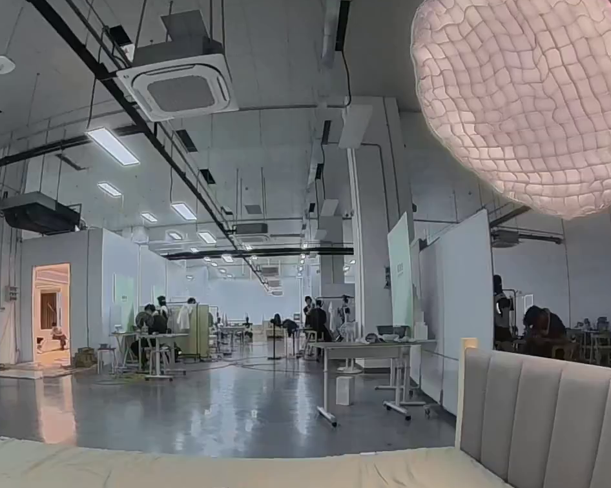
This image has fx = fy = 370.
nearer to lens (the spot at (158, 240) / the spot at (207, 442)):
the spot at (207, 442)
depth reading for the spot at (217, 219):
7.90 meters
the spot at (293, 297) distance from viewpoint:
7.50 meters
the spot at (448, 239) observed depth:
3.54 meters
spatial distance the spot at (207, 442) to the spot at (158, 240):
5.93 meters
distance from the spot at (448, 239) to the spot at (143, 275):
6.12 meters
